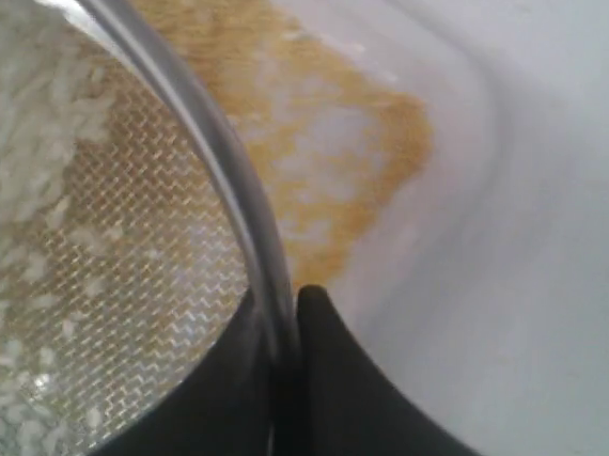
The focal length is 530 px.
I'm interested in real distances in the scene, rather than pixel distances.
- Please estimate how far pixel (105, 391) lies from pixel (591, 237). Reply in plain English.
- ~0.149 meters
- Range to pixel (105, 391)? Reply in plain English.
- Roughly 0.145 meters from the viewpoint.
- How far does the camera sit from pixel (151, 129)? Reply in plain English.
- Roughly 0.132 meters from the viewpoint.
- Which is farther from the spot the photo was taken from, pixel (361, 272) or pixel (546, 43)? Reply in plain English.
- That would be pixel (361, 272).
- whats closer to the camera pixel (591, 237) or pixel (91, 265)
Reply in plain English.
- Pixel (91, 265), by the look of it.
